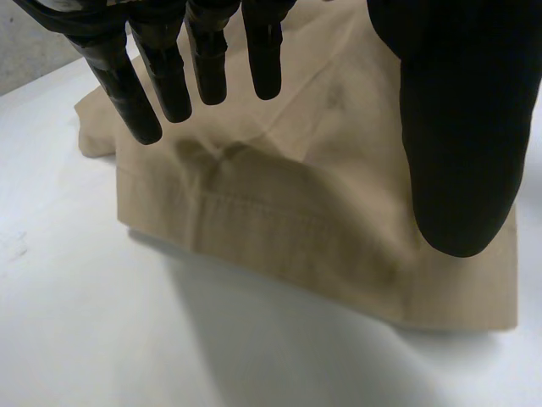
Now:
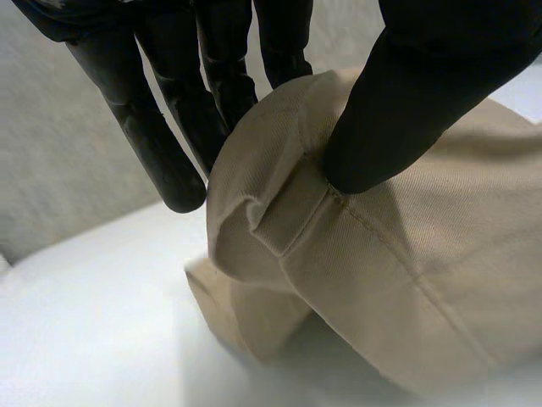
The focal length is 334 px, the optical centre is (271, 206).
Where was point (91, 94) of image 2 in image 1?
out of view
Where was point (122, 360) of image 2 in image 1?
out of view
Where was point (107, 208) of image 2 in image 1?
out of view
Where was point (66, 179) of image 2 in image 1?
out of view
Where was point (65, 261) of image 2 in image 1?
out of view
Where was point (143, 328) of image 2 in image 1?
[0, 170]
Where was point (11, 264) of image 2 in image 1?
out of view
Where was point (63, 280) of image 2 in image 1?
out of view
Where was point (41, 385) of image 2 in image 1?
out of view
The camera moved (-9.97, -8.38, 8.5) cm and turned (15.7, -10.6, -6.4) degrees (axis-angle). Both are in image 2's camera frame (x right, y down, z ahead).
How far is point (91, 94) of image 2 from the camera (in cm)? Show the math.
Same point in image 1: out of view, so can't triangulate
Depth ~ 60.4 cm
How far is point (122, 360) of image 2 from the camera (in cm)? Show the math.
Same point in image 1: out of view, so can't triangulate
Depth ~ 29.7 cm
